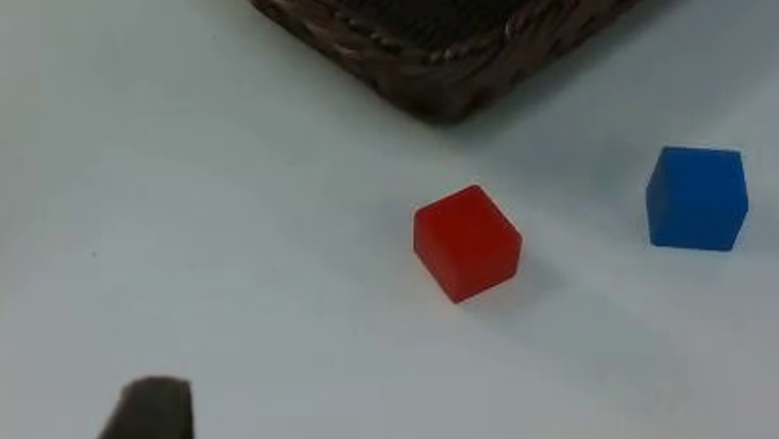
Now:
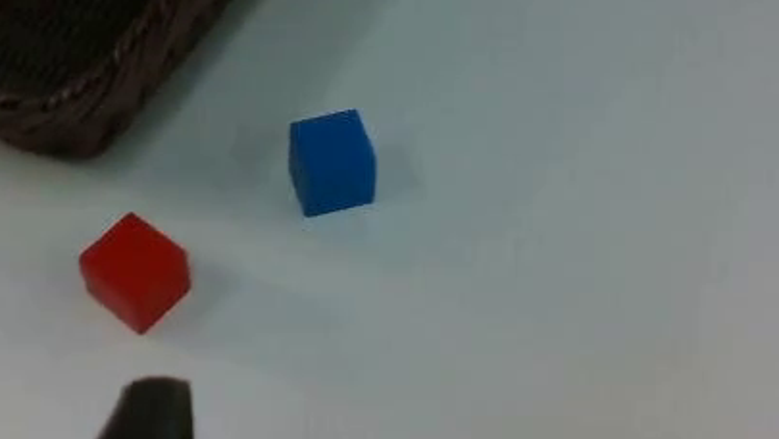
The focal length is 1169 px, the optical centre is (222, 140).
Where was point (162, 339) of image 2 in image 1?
[475, 314]
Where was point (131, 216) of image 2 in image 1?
[476, 188]
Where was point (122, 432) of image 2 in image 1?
on the gripper
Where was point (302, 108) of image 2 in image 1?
[680, 136]
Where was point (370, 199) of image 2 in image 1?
[728, 246]
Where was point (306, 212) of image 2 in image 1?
[653, 239]
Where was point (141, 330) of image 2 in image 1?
[457, 299]
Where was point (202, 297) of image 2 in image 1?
[525, 287]
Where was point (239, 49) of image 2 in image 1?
[622, 58]
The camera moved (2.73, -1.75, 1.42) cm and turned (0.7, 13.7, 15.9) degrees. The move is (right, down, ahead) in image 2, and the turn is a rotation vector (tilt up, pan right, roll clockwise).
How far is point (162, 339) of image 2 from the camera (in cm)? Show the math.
Match in image 1: (475, 314)
Lens distortion: small
With the camera's turn undone = (475, 314) rotated by (-0.7, -13.7, -15.9) degrees = (234, 288)
Parallax in x = 234 − 162 = 72 px
Pixels from centre = 234 − 222 = 12 px
Depth = (focal length × move right − pixels from centre × move ahead) / parallax = (1169 × 2.73 − 12 × 1.42) / 72 = (3191.37 − 17.04) / 72 = 3174.33 / 72 = 44.1 cm
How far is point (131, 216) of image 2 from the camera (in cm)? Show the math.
Match in image 1: (476, 188)
Lens distortion: small
With the camera's turn undone = (476, 188) rotated by (-0.7, -13.7, -15.9) degrees = (201, 169)
Parallax in x = 201 − 131 = 70 px
Pixels from centre = 201 − 222 = -21 px
Depth = (focal length × move right − pixels from centre × move ahead) / parallax = (1169 × 2.73 − (-21) × 1.42) / 70 = (3191.37 − (-29.82)) / 70 = 3221.19 / 70 = 46.0 cm
